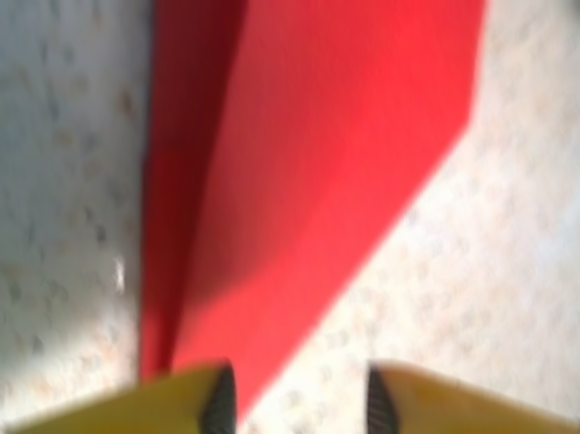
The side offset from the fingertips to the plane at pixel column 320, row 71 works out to 0.004 m right.
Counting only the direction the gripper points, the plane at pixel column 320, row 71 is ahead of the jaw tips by 0.050 m.
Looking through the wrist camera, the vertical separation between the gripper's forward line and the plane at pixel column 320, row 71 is 0.043 m up.
